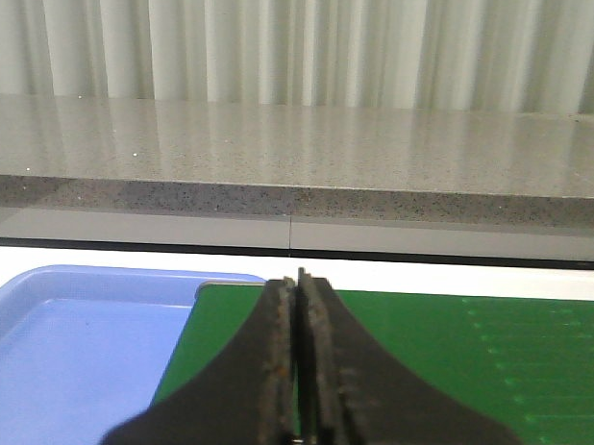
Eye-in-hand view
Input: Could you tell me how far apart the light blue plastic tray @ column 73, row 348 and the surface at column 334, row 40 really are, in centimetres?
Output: Straight line: 85 centimetres.
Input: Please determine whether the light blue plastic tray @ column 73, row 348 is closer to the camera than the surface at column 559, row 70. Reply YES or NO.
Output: YES.
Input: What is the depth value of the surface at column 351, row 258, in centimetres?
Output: I'd estimate 61 centimetres.
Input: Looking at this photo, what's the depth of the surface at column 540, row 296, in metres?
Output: 0.52 metres, roughly.
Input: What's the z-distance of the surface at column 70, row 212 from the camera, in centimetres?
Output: 59 centimetres, roughly.
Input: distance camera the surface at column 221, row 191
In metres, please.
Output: Roughly 0.57 metres from the viewpoint.
